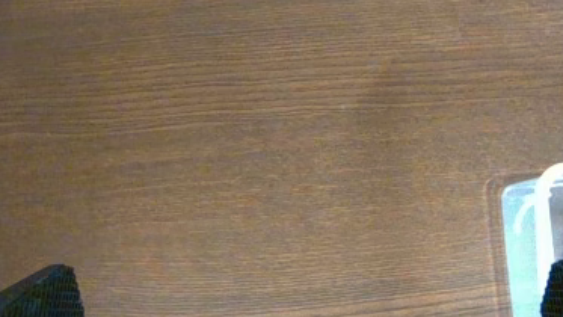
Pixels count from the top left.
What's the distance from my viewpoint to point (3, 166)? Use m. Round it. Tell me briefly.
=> Looks like 0.41 meters.
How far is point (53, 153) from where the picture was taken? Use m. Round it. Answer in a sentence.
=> Its depth is about 0.41 meters.
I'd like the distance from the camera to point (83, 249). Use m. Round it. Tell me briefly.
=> Somewhere near 0.40 meters.
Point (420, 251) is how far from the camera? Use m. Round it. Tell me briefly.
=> Estimated at 0.36 meters.
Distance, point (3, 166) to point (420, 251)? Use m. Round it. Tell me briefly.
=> Somewhere around 0.33 meters.
